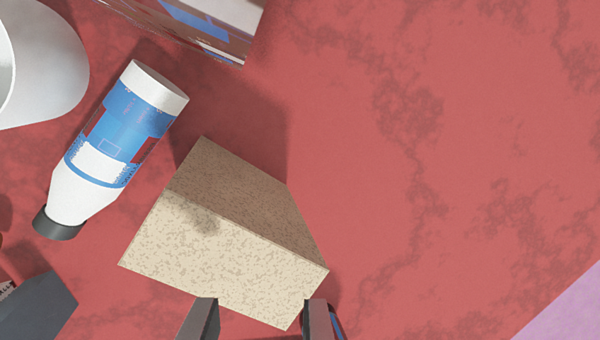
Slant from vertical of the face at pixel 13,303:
0°
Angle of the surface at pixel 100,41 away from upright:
90°
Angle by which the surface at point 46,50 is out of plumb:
1°
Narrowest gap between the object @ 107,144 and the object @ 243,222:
2.2 centimeters
